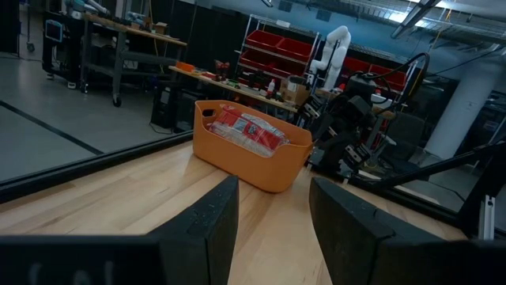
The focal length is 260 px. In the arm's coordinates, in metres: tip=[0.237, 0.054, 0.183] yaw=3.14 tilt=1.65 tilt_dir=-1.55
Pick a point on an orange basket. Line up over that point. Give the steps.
Orange basket: at (269, 172)
Going straight down, the gripper lands: below the image
Gap right in the image ≈ 0.065 m
Gap up in the image ≈ 0.391 m
Image right, in the arm's axes = (cos(yaw), sin(yaw)) = (cos(3.14), sin(3.14)) = (-1.000, 0.002)
Image up, in the arm's axes = (-sin(yaw), cos(yaw)) = (-0.002, -1.000)
Move = gap right × image right + gap up × image up = 0.065 × (-1.000, 0.002) + 0.391 × (-0.002, -1.000) = (-0.066, -0.391) m
New position = tip + move = (0.237, 0.054) + (-0.066, -0.391) = (0.171, -0.337) m
Length of the move = √((-0.066)² + (-0.391)²) = 0.397 m
Lined up already (within 0.02 m)? 0.397 ≥ 0.02, so no
